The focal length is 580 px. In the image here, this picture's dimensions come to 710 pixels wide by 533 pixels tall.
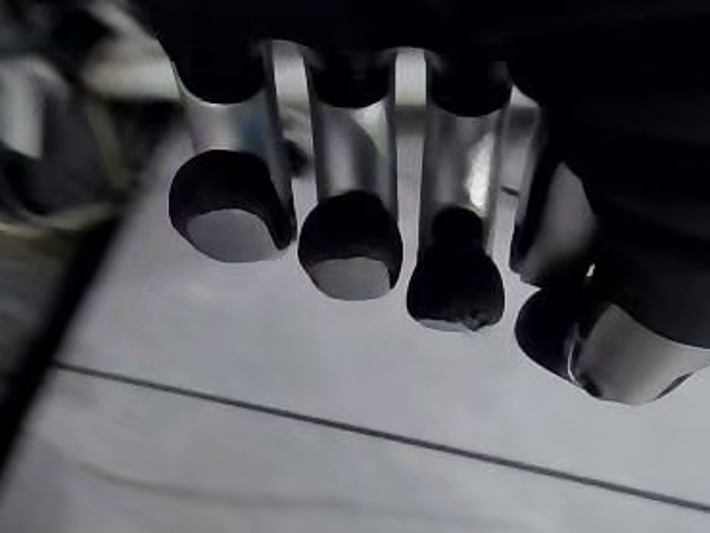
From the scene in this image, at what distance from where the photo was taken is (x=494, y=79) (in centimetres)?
14.1

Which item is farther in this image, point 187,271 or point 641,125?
point 187,271

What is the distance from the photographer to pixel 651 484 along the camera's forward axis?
0.464 metres

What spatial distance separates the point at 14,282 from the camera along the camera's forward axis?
78.2cm

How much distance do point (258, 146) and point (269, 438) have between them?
0.543m

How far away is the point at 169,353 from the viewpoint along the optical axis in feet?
2.455

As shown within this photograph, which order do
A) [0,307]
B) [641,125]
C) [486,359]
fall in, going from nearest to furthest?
[641,125] → [486,359] → [0,307]

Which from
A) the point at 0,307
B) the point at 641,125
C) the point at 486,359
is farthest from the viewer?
the point at 0,307

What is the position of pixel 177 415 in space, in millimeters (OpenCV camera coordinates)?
(-208, 177, 692)

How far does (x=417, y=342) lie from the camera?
2.056 ft

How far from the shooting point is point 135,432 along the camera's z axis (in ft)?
2.308

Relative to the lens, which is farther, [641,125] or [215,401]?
[215,401]

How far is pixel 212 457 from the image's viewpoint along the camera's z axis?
25.40 inches

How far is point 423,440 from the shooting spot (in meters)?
0.564

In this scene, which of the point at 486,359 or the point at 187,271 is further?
the point at 187,271

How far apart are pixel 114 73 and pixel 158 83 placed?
0.182 feet

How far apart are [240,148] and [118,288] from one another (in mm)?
774

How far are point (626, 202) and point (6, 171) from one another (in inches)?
30.90

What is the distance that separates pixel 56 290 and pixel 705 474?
0.807 meters

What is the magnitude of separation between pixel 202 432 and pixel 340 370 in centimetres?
17.7

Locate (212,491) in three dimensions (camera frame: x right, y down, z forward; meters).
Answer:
(-0.154, 0.244, 0.621)

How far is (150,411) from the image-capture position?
0.711 m

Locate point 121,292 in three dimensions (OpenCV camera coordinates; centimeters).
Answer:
(-31.8, 3.9, 84.0)
